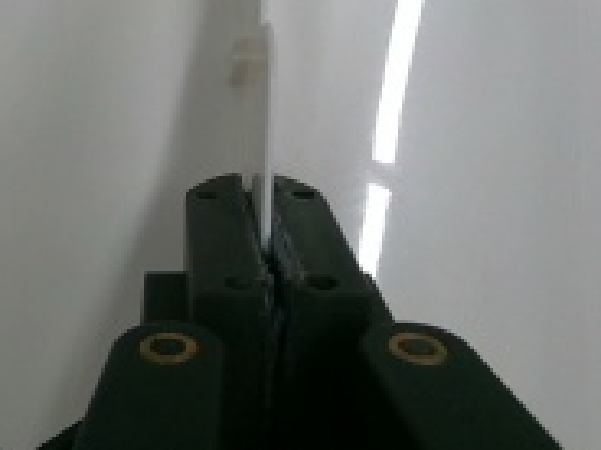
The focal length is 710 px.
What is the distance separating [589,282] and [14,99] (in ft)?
0.513

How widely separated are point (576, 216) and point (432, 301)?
4.5cm

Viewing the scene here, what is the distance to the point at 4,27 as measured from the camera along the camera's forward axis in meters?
0.168

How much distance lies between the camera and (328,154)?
185 mm

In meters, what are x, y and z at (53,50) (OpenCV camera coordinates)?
(-0.062, -0.044, 0.171)

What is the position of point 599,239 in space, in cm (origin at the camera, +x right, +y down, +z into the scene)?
(7.7, 0.3, 20.1)

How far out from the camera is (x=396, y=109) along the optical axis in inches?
7.45

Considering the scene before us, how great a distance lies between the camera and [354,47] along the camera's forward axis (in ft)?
0.612

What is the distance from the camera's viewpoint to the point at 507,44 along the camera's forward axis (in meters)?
0.197

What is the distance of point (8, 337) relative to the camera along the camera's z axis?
0.549 ft

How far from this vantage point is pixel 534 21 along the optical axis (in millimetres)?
198

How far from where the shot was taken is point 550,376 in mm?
197

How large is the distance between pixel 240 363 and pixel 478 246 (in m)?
0.121

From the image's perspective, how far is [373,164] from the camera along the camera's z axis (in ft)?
0.615

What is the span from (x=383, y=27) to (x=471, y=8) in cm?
2.5

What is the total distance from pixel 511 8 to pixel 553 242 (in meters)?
0.063

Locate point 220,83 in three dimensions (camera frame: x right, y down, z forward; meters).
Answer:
(-0.021, -0.036, 0.179)

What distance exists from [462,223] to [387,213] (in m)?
0.020
